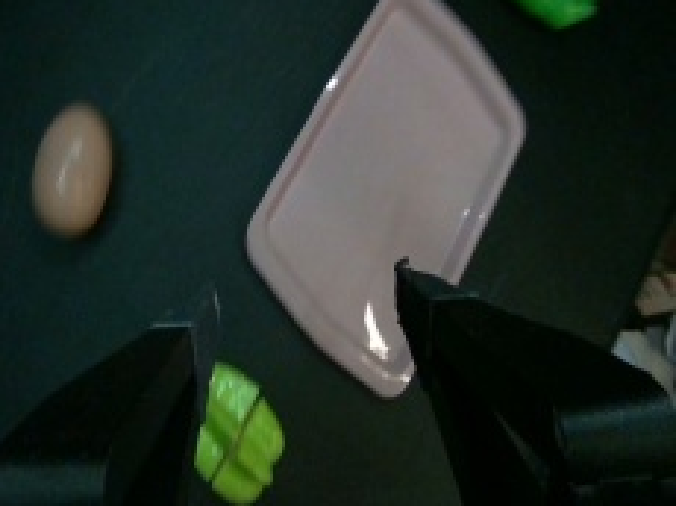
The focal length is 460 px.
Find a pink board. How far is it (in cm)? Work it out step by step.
Location: (407, 151)
Opposite edges: (297, 135), (484, 229)
Apparent size = sqrt((484 - 297)**2 + (229 - 135)**2) = 209 px
Real size ~ 14.6 cm
Depth = focal length * real size / apparent size = 460 * 14.6 / 209 = 32.1 cm
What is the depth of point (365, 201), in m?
0.325
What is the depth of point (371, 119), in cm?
32.8
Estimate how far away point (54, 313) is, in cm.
28.0
